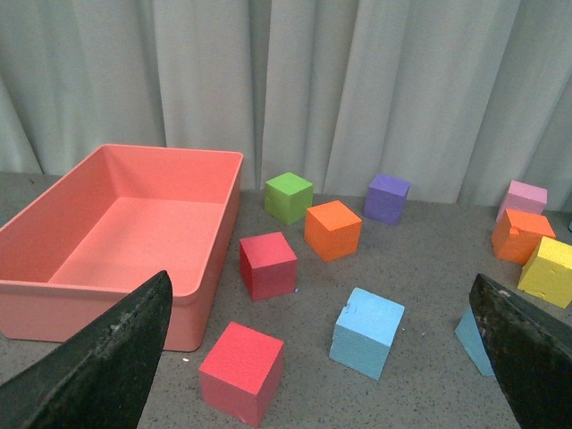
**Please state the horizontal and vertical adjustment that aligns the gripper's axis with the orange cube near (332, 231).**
right by 5.8 cm, then down by 20.1 cm

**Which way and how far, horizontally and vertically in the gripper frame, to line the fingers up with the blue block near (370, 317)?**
right by 7.9 cm, then down by 20.9 cm

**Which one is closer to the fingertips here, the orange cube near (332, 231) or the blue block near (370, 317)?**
the blue block

